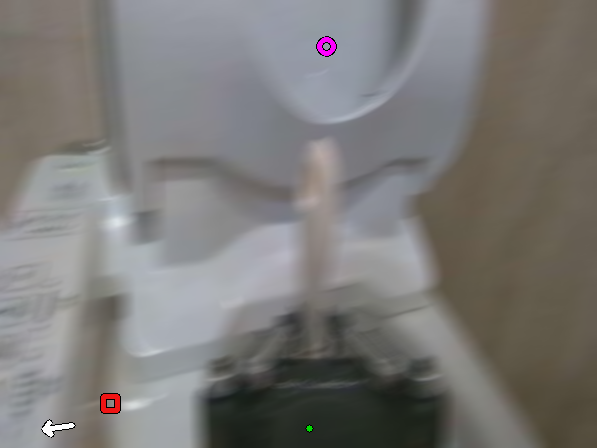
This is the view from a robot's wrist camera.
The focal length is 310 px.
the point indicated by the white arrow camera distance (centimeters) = 16
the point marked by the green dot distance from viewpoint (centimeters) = 11
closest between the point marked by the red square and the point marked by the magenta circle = point marked by the red square
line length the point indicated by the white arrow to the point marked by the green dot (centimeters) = 15
